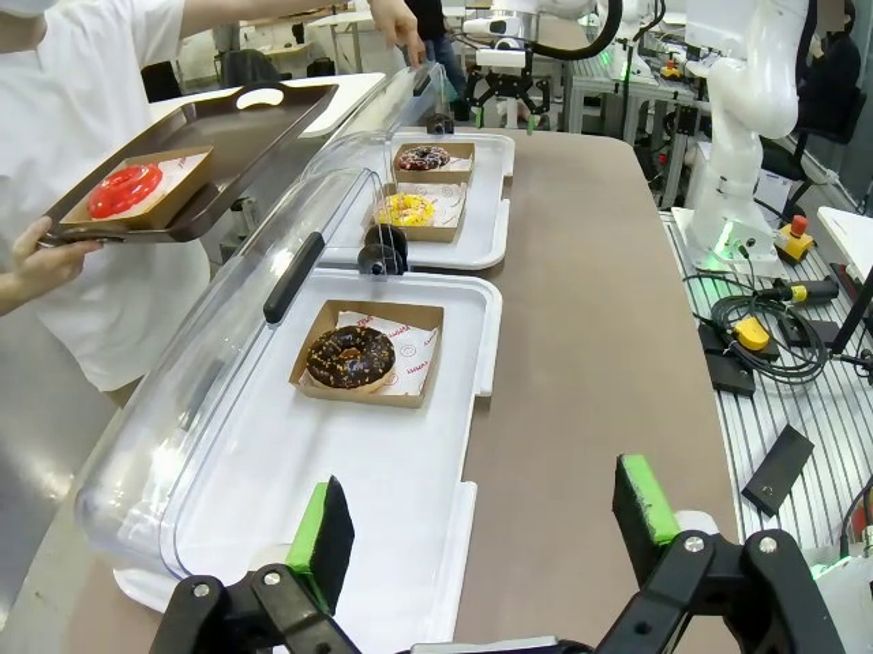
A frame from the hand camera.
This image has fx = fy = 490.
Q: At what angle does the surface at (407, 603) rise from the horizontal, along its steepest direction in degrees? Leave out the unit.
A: 1
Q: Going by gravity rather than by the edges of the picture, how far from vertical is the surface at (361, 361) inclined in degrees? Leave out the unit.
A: 88
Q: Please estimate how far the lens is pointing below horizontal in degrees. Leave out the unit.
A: 43
